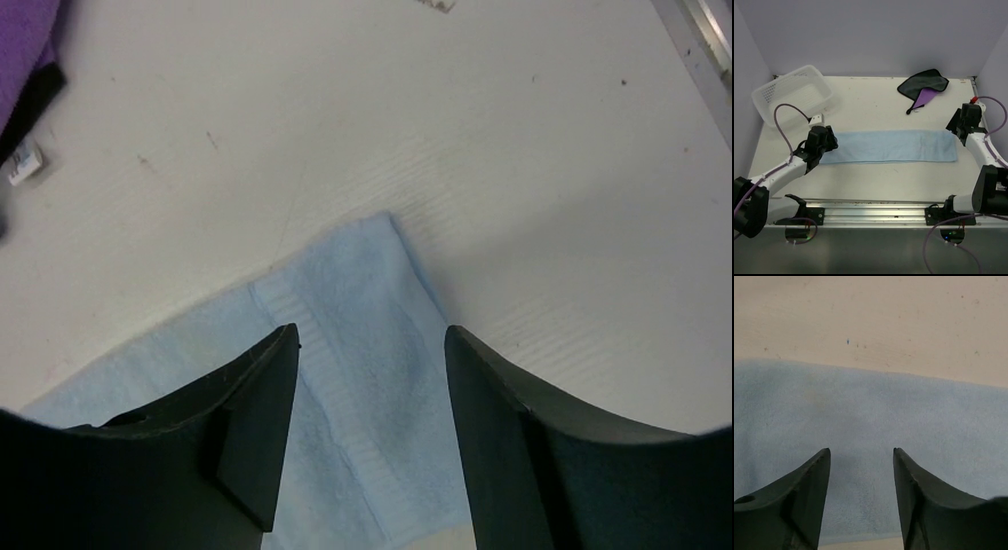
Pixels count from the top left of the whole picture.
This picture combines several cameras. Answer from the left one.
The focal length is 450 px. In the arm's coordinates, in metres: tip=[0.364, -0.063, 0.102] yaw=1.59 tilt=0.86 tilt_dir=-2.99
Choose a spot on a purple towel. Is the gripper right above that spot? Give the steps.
Purple towel: at (23, 46)
Spot straight below the gripper: (398, 312)
Gap right in the picture ≈ -0.198 m
Gap up in the picture ≈ 0.140 m
Picture right, in the arm's axes = (cos(yaw), sin(yaw)) = (cos(1.59), sin(1.59)) = (-0.019, 1.000)
Picture up, in the arm's axes = (-sin(yaw), cos(yaw)) = (-1.000, -0.019)
Move = gap right × picture right + gap up × picture up = -0.198 × (-0.019, 1.000) + 0.140 × (-1.000, -0.019) = (-0.136, -0.201) m
Target = tip + move = (0.364, -0.063) + (-0.136, -0.201) = (0.228, -0.264) m
Length of the move = √((-0.136)² + (-0.201)²) = 0.243 m
Lined up (within 0.02 m)? 0.243 ≥ 0.02, so no
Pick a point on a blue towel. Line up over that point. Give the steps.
Blue towel: at (355, 309)
Spot straight below the gripper: (398, 312)
Gap right in the picture ≈ -0.023 m
Gap up in the picture ≈ 0.000 m
Picture right, in the arm's axes = (cos(yaw), sin(yaw)) = (cos(1.59), sin(1.59)) = (-0.019, 1.000)
Picture up, in the arm's axes = (-sin(yaw), cos(yaw)) = (-1.000, -0.019)
Move = gap right × picture right + gap up × picture up = -0.023 × (-0.019, 1.000) + 0.000 × (-1.000, -0.019) = (0.000, -0.023) m
Target = tip + move = (0.364, -0.063) + (0.000, -0.023) = (0.364, -0.086) m
Length of the move = √(0.000² + (-0.023)²) = 0.023 m
Lined up before moving (within 0.02 m)? 0.023 ≥ 0.02, so no
